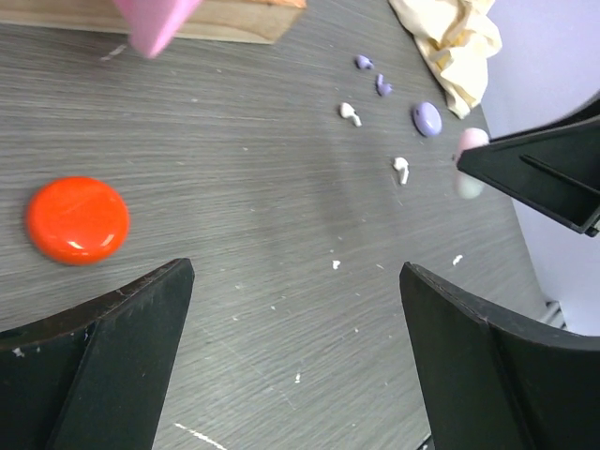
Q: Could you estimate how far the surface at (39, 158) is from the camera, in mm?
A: 206 mm
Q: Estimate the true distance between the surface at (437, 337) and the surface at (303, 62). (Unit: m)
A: 0.343 m
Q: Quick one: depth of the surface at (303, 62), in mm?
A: 382 mm
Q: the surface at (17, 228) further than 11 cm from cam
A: yes
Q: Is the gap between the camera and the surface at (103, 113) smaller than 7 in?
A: no
